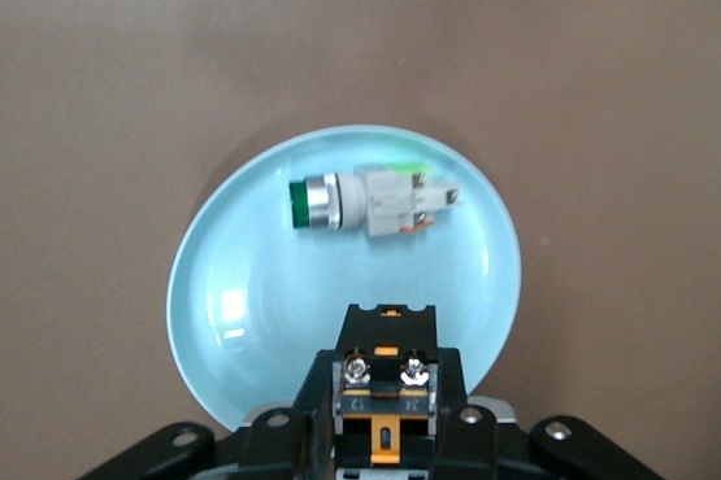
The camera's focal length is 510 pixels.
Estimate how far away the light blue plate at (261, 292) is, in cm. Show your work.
Real size ≈ 18.0 cm
Edge pixels: (167, 297), (516, 240)
Size in the image = √((516 - 167)² + (297 - 240)²) = 354 px
Distance = focal length × real size / size in the image = 510 × 18.0 / 354 = 25.9 cm
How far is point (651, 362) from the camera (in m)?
0.360
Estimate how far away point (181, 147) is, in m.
0.237
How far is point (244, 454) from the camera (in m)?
0.101
